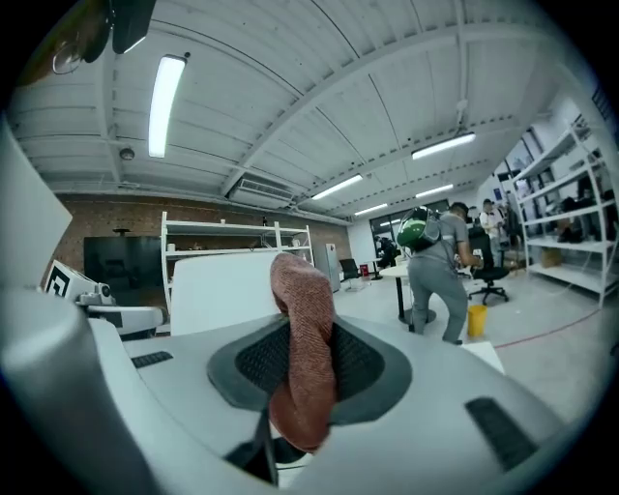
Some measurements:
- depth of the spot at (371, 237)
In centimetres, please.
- 544.4 centimetres from the camera.
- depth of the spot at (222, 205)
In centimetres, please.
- 309.7 centimetres from the camera.
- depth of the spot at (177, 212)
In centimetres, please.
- 235.1 centimetres from the camera.
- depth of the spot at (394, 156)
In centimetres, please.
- 240.8 centimetres from the camera.
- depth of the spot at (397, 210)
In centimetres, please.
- 504.8 centimetres from the camera.
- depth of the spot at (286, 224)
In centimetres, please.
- 441.1 centimetres from the camera.
